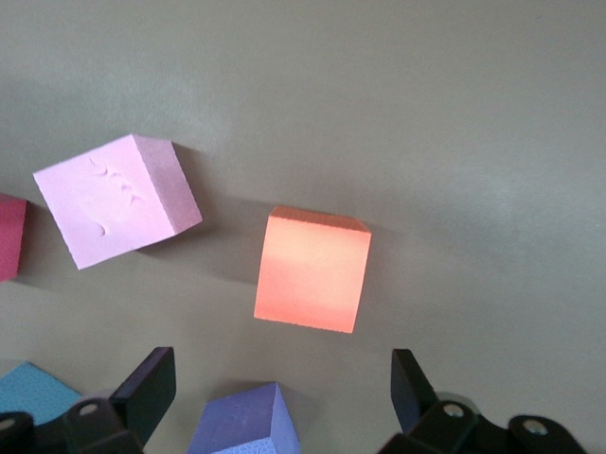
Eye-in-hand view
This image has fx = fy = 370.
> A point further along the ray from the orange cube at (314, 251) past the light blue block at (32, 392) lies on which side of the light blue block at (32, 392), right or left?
Left
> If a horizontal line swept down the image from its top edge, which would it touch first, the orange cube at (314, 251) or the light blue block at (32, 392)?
The orange cube
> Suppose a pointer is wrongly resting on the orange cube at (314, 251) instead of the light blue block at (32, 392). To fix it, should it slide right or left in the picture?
Left
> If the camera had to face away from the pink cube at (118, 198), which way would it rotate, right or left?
Right
